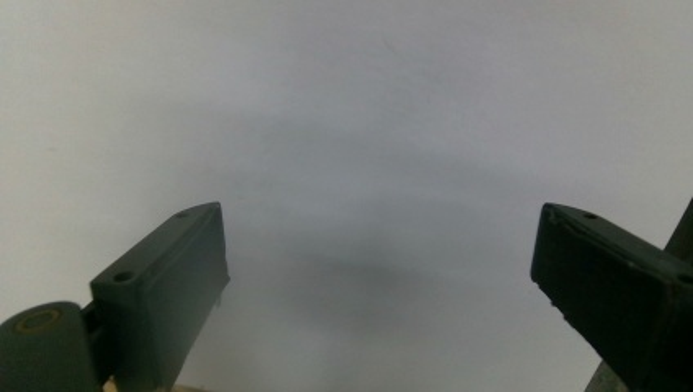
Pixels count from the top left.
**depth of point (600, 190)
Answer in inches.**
7.0 inches

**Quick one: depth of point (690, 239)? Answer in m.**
0.187 metres

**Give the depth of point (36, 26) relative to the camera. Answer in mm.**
140 millimetres

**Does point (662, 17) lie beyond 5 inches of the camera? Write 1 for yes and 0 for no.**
1

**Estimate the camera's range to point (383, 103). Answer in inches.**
6.3 inches

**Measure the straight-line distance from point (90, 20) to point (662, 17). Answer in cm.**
24.4 centimetres

